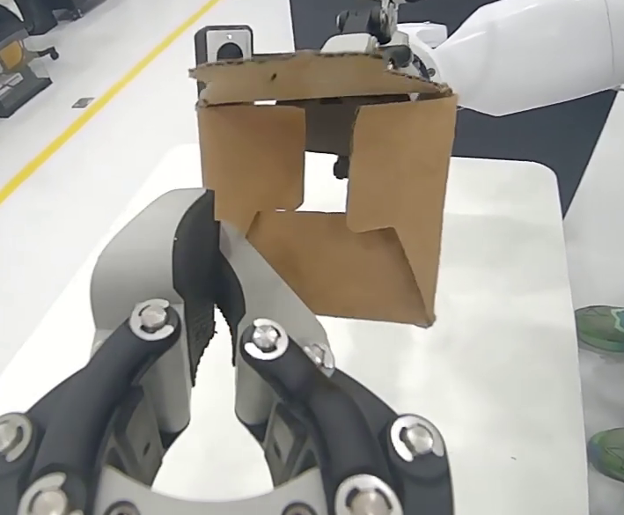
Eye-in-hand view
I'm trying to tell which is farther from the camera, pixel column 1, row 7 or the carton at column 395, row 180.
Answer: pixel column 1, row 7
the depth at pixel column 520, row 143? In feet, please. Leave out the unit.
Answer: 3.7
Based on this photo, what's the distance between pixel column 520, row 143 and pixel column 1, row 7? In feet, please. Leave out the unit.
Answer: 10.0
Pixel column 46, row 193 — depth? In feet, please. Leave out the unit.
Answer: 5.7
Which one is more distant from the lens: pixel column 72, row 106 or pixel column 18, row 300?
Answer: pixel column 72, row 106
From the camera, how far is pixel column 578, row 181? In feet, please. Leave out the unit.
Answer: 3.9
